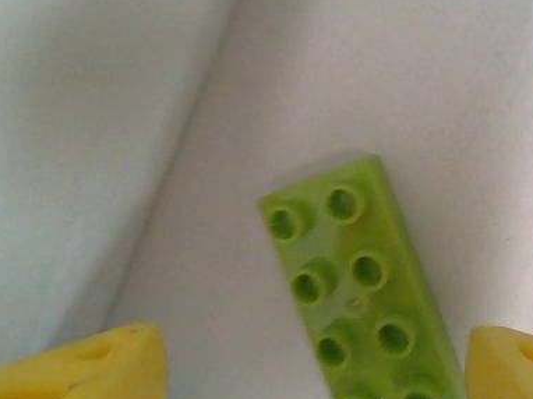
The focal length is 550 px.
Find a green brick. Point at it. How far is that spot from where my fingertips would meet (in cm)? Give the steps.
Where the fingertips would meet: at (314, 353), depth ≈ 9.4 cm
Green brick: at (384, 352), depth ≈ 12.7 cm
Forward = object depth - fingertip depth = 12.7 - 9.4 = 3.3 cm
Right of the fingertips ≈ 1.7 cm
Down from the fingertips ≈ 1.2 cm
Distance = sqrt(forward^2 + right^2 + down^2) = sqrt(3.3^2 + 1.7^2 + 1.2^2) = 3.9 cm
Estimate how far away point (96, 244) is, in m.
0.155
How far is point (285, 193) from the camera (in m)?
0.141
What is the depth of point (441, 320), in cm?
13.2
